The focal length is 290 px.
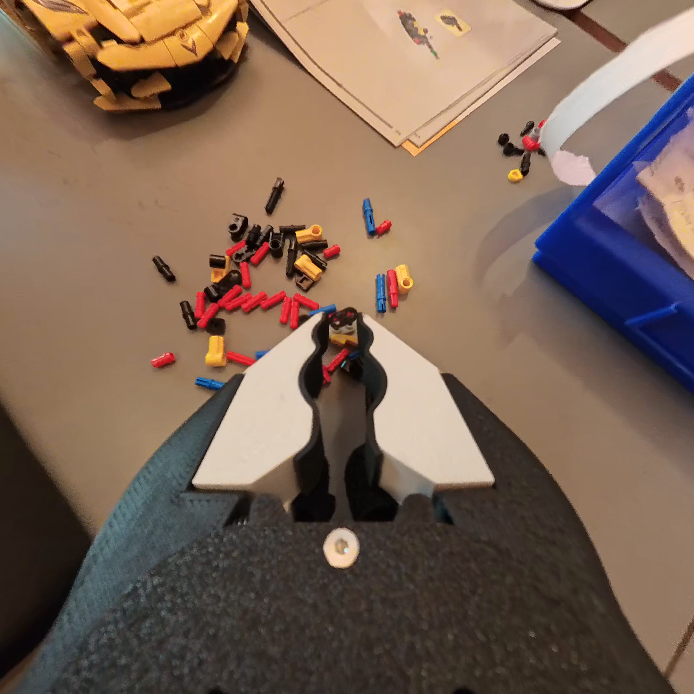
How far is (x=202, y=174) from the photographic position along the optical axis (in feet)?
0.617

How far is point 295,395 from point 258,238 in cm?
12.4

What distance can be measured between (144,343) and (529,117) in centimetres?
31.1

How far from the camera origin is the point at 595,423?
163 millimetres

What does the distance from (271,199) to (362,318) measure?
10.9 centimetres

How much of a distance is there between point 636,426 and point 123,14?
37.4 centimetres

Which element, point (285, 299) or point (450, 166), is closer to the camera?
point (285, 299)

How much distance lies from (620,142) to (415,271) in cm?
20.4

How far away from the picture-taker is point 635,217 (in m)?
0.186

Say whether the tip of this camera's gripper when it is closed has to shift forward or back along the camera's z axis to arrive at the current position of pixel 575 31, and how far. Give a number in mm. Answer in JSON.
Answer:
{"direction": "forward", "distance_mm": 101}

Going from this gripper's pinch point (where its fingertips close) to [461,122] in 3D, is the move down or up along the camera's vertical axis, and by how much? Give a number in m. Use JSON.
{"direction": "up", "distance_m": 0.151}

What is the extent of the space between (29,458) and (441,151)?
0.966ft

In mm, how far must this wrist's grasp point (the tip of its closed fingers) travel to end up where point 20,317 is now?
173

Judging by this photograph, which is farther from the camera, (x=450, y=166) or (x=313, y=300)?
(x=450, y=166)

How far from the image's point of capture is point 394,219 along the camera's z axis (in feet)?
0.623

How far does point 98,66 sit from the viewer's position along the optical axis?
170 mm

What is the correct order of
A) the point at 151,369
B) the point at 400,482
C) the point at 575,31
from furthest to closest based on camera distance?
1. the point at 575,31
2. the point at 151,369
3. the point at 400,482

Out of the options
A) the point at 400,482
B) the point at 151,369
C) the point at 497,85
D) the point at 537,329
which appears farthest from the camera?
the point at 497,85

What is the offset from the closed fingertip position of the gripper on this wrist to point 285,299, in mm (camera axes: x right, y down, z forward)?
(-34, -12, 12)

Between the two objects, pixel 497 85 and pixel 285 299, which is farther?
pixel 497 85

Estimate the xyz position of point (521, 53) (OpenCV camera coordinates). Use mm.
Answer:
(144, -241, 240)

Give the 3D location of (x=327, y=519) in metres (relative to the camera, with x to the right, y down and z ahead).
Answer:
(-0.010, 0.084, 0.141)

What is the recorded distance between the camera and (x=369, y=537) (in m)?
0.051

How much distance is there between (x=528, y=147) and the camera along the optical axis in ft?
0.690

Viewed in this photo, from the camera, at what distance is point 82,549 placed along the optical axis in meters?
0.123

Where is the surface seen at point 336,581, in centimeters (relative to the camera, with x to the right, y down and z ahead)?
(-0.2, 3.7, 4.6)

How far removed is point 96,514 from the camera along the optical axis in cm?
13.4
